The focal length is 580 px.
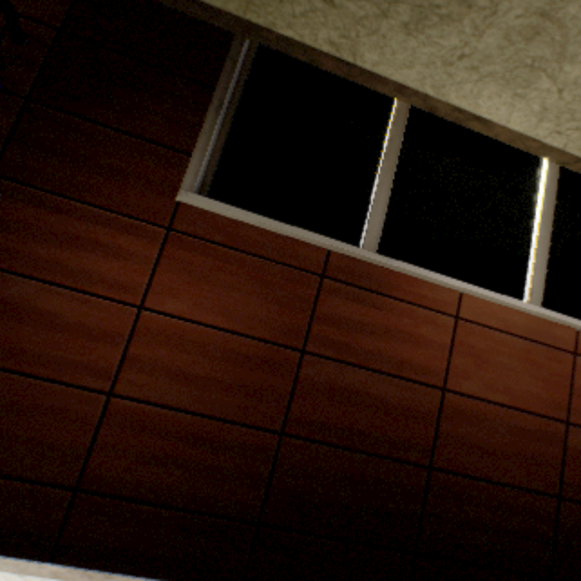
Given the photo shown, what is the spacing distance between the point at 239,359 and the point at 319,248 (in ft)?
2.84

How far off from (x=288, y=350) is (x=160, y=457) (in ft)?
3.04

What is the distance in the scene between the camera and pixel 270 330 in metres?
3.69

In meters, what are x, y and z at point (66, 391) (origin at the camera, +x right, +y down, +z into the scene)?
(-1.19, 0.53, 3.41)

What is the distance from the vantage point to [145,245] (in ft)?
11.8

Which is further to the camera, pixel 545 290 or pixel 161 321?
pixel 545 290

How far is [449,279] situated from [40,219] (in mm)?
2557

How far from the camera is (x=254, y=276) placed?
3712mm

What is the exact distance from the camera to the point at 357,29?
3.48m

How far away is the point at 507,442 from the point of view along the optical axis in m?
3.92

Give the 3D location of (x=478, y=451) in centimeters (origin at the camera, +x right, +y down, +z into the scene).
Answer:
(128, 106, 387)

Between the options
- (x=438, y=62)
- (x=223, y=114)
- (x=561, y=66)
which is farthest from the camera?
(x=223, y=114)

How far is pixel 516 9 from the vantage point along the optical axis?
2.91m

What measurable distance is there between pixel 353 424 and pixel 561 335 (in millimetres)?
1729

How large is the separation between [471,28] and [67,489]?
11.1ft

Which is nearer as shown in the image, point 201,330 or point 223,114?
point 201,330

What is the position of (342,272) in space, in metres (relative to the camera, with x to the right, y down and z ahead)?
(0.37, -0.13, 3.84)

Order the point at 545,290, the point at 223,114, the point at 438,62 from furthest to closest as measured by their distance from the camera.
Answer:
1. the point at 545,290
2. the point at 223,114
3. the point at 438,62

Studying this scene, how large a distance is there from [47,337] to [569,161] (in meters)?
3.81

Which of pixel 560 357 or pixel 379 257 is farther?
pixel 560 357

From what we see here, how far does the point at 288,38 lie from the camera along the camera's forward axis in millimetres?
3781

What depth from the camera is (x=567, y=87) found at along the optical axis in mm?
3403

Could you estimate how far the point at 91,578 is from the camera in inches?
126
